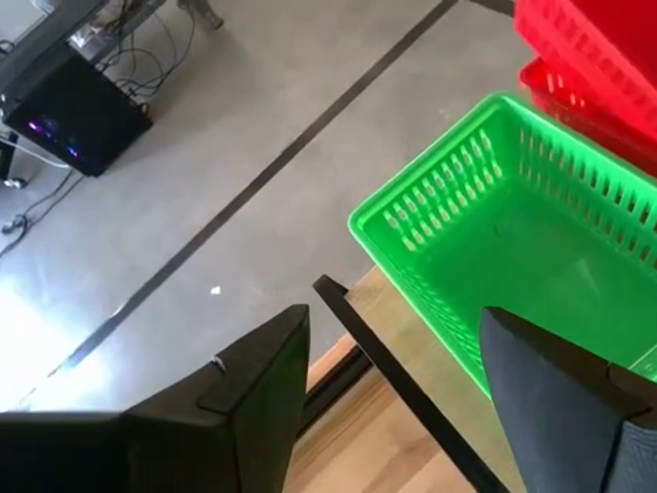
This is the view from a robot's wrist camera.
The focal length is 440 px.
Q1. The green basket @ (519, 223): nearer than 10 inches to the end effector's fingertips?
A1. Yes.

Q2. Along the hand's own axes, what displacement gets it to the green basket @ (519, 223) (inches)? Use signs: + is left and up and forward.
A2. (-3.3, -0.8, 6.2)

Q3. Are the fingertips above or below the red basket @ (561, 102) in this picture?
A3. Below.

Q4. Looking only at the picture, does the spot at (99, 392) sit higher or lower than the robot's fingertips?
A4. Lower.

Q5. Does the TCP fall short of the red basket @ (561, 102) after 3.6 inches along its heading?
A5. Yes.

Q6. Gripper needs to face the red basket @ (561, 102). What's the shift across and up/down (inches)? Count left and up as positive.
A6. (-3.8, 1.9)

